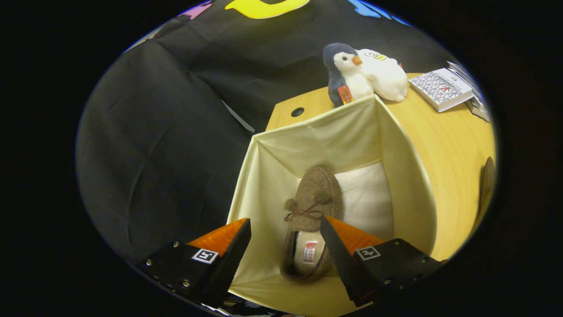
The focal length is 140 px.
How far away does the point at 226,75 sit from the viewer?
547 mm

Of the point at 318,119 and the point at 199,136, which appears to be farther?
the point at 199,136

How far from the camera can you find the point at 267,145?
0.228m

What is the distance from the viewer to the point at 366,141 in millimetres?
201

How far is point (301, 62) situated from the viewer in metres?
0.442

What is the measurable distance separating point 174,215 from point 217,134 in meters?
0.515

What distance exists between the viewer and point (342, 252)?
3.13 inches

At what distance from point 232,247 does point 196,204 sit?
25.35 inches

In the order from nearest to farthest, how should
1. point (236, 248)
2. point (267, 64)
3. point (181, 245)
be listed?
point (181, 245), point (236, 248), point (267, 64)

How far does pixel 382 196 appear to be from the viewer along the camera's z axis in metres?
0.220

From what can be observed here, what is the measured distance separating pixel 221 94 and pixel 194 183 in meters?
0.571

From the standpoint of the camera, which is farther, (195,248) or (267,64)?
(267,64)

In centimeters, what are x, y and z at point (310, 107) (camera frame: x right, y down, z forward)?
(9.2, -23.8, 49.0)

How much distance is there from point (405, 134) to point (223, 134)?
0.767 metres

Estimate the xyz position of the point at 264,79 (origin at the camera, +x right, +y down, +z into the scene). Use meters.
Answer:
(-0.099, -0.453, 0.557)

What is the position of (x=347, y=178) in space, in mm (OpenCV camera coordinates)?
(129, 33, 279)

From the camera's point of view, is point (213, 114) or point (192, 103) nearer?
point (192, 103)

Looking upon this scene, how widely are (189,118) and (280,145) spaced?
59.7 cm

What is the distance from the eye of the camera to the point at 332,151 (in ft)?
0.754

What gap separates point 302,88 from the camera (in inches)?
22.59

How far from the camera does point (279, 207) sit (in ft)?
0.780

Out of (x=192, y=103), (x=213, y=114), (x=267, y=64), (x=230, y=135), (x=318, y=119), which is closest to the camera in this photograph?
(x=318, y=119)

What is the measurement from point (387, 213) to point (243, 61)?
778 millimetres
